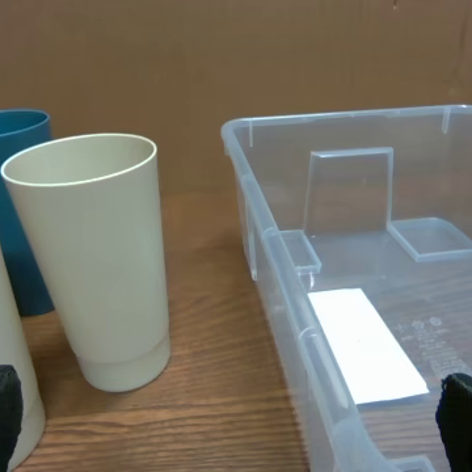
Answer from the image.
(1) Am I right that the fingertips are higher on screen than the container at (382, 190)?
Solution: no
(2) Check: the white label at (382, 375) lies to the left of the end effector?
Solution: no
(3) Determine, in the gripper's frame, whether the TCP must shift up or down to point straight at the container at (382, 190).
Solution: down
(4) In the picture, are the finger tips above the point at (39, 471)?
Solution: yes
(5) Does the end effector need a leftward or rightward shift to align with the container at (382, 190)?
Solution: right
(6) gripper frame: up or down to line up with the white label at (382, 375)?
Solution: down
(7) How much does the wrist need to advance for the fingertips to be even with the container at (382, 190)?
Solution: 369 millimeters
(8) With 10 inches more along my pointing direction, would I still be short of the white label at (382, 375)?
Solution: no
